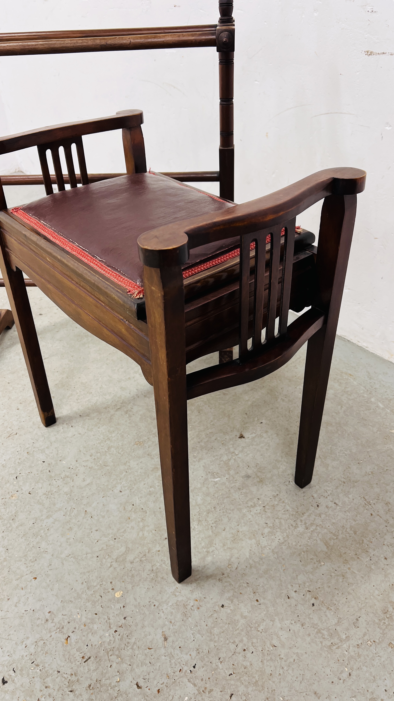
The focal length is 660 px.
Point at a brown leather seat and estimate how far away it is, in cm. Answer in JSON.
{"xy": [120, 221], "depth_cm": 120.9}
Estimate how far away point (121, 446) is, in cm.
158.9
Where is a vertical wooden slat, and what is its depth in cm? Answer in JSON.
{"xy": [243, 296], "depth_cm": 104.1}
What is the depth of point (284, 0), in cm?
169.2
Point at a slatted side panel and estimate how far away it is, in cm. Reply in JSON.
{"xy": [274, 282], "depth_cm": 107.3}
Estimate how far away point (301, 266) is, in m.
1.194
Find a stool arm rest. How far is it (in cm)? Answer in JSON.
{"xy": [245, 216], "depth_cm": 93.2}
